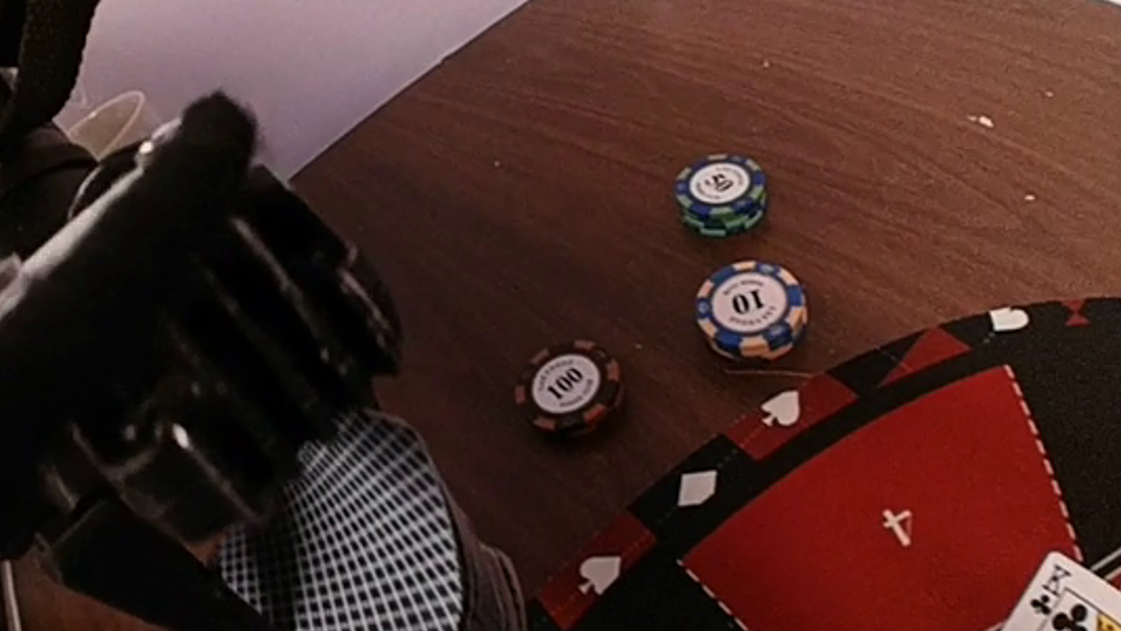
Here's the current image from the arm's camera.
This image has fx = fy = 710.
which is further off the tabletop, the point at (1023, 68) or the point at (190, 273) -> the point at (190, 273)
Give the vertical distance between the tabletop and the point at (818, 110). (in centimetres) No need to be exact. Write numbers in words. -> zero centimetres
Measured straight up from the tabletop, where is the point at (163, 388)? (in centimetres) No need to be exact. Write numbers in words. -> eighteen centimetres
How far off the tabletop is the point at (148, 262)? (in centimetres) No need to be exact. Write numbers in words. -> nineteen centimetres
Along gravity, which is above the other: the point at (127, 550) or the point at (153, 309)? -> the point at (153, 309)
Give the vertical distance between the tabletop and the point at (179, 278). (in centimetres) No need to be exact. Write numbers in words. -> nineteen centimetres
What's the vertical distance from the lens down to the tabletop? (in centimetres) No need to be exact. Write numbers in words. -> twenty-two centimetres
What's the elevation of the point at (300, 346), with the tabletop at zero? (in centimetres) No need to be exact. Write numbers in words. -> eighteen centimetres
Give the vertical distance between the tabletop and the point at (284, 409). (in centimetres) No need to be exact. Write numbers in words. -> eighteen centimetres
